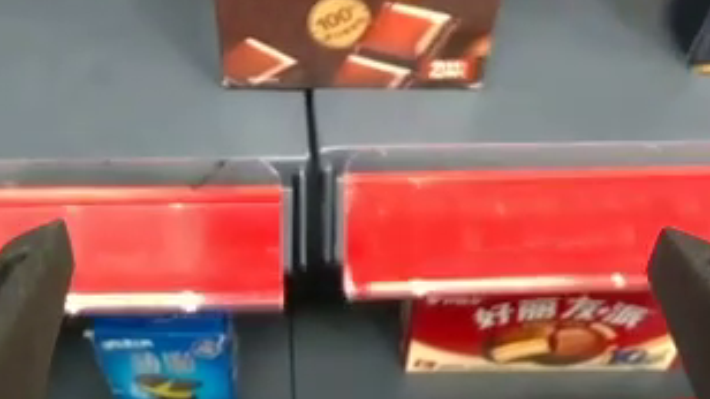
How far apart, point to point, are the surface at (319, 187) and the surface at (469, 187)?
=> 4.6cm
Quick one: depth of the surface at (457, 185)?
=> 22.9cm
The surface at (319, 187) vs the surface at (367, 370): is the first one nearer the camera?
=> yes
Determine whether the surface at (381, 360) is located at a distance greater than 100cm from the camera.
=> no
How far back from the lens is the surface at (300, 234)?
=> 23.7cm
